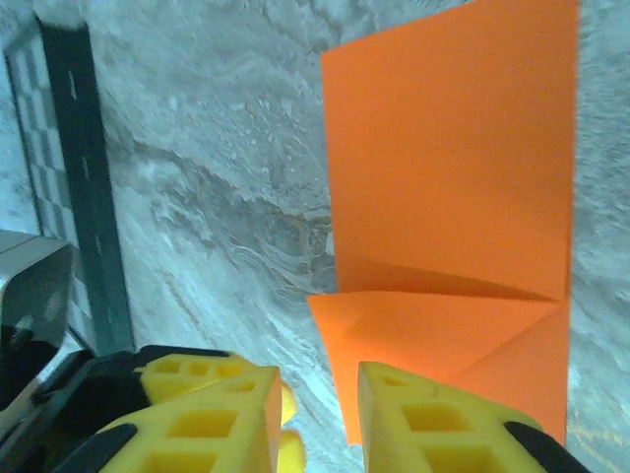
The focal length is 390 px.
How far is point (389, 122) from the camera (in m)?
0.157
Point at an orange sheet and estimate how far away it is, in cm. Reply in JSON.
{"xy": [449, 107], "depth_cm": 13.8}
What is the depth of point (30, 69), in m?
0.390
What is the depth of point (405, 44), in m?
0.146
